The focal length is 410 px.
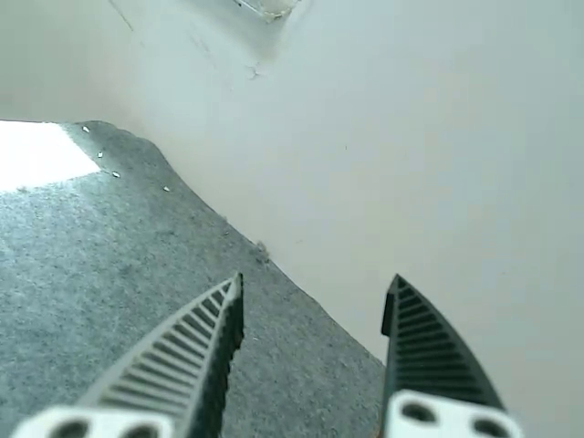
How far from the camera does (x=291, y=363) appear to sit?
0.439 meters

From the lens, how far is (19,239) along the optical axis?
34.2cm

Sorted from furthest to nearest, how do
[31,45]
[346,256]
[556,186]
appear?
1. [31,45]
2. [346,256]
3. [556,186]

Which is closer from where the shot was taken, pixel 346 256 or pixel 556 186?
pixel 556 186

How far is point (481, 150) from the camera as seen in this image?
475mm

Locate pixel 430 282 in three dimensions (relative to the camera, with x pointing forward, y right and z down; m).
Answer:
(0.534, 0.180, 0.078)

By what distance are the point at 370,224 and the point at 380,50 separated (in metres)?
0.220

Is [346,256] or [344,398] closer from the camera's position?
[344,398]

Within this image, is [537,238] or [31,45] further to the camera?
[31,45]

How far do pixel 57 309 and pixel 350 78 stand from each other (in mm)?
419

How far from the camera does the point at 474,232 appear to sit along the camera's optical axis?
1.627ft

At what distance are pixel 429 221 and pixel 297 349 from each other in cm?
22.8

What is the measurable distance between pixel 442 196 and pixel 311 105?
8.29 inches

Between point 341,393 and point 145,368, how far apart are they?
0.405 m

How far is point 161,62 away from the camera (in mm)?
670

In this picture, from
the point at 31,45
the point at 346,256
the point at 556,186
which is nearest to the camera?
the point at 556,186

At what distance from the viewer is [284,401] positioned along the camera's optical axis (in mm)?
391

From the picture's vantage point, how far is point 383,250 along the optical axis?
1.819 ft

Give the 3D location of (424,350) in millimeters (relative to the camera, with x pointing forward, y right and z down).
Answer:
(96, 31, 30)

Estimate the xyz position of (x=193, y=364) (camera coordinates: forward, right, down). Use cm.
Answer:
(8.9, -2.1, 3.1)

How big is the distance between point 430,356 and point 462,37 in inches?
18.59

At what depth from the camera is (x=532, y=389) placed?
499 millimetres

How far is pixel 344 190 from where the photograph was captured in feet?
1.854
